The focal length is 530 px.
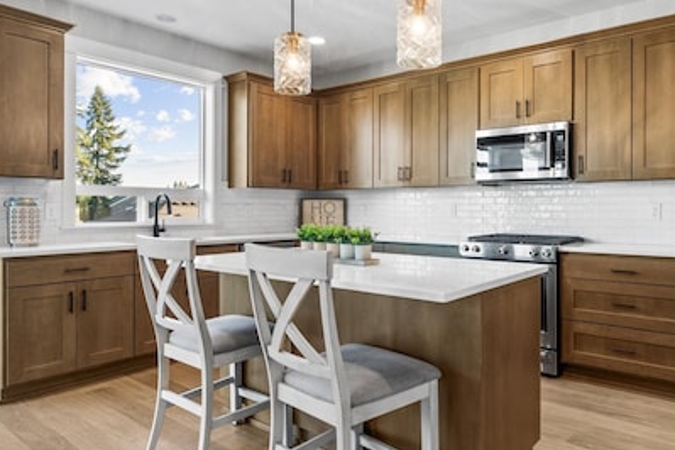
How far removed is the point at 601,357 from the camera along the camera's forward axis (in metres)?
3.40

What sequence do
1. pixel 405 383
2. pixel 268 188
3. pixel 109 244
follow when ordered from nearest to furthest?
pixel 405 383
pixel 109 244
pixel 268 188

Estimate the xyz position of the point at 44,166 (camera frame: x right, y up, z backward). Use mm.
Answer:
(-1983, 403, -3774)

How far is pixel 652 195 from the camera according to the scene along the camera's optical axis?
3.70m

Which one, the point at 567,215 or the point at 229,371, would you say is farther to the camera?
the point at 567,215

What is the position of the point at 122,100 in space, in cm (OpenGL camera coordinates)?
(-178, 105, -456)

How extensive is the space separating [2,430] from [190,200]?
2440 millimetres

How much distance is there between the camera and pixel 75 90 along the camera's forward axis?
419 cm

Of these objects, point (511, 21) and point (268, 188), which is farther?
point (268, 188)

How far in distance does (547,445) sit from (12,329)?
315 centimetres

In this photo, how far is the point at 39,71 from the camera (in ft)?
12.2

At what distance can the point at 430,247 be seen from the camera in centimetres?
460

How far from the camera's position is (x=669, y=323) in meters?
3.12

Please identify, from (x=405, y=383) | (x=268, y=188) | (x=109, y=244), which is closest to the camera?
(x=405, y=383)

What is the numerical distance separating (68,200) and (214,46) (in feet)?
6.40

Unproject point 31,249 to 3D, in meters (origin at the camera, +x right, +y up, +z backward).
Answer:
(-1.93, -0.15, -3.52)

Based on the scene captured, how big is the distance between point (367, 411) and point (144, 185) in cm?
354

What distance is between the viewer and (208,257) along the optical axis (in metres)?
2.81

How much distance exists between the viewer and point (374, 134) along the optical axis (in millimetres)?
5138

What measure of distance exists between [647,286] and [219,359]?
262cm

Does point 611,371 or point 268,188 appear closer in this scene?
point 611,371

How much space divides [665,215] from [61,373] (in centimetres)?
427

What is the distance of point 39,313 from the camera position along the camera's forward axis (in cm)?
351
